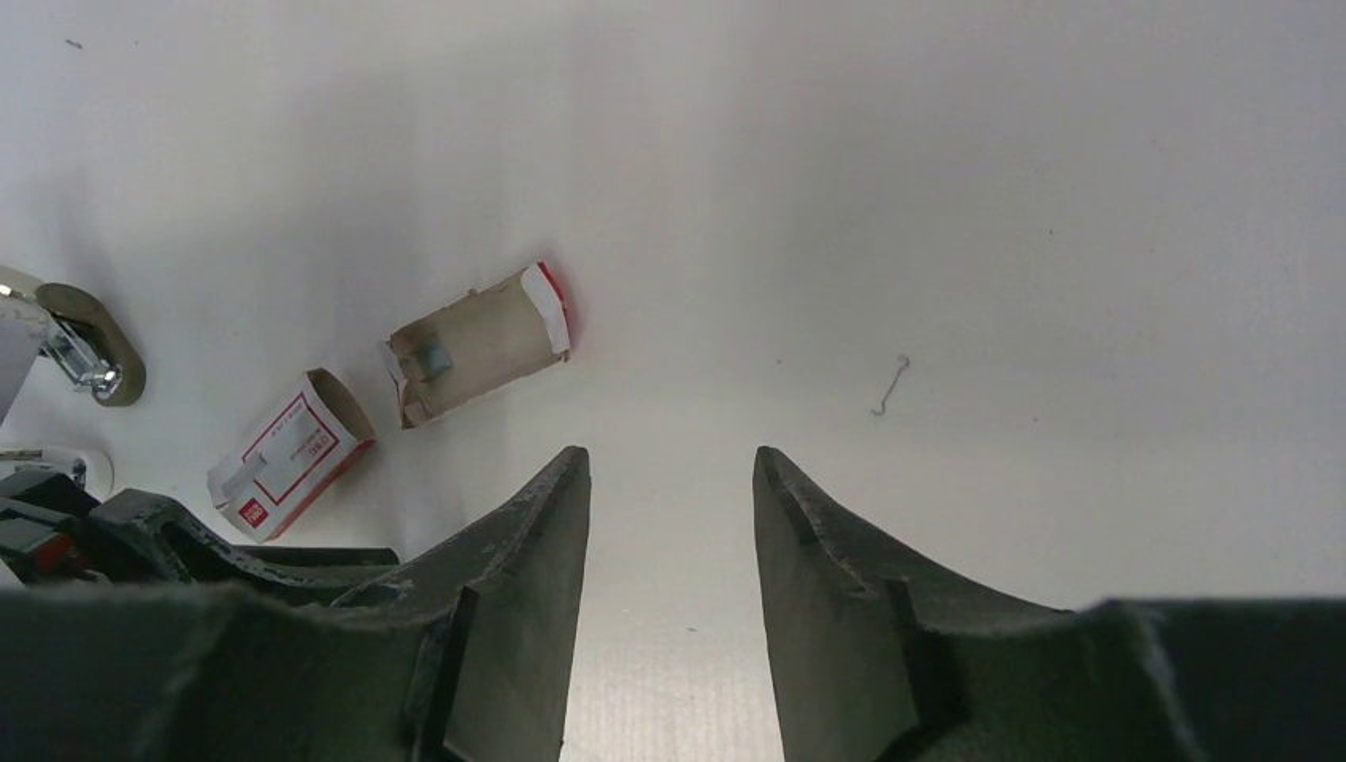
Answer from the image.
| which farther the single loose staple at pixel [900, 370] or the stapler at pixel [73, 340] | The stapler |
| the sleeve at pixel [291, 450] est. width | 3.9 centimetres |
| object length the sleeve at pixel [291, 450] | 7.2 centimetres |
